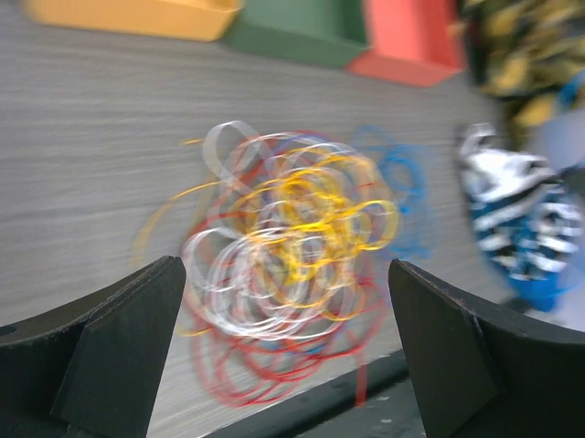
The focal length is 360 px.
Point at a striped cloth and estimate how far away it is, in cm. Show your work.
Position in the image: (526, 225)
Endpoints: (471, 125), (553, 272)
Apparent span = sqrt((553 - 471)^2 + (272 - 125)^2) = 168 px
Actual span: about 27.1 cm
Depth = focal length * actual span / apparent span = 360 * 27.1 / 168 = 58.1 cm
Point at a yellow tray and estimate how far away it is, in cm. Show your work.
Position in the image: (202, 20)
Endpoints: (34, 20), (232, 20)
Apparent span = 232 - 34 = 198 px
Actual span: about 17.6 cm
Depth = focal length * actual span / apparent span = 360 * 17.6 / 198 = 32.0 cm
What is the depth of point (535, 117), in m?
0.652
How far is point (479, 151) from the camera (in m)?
0.594
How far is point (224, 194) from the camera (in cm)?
38.1
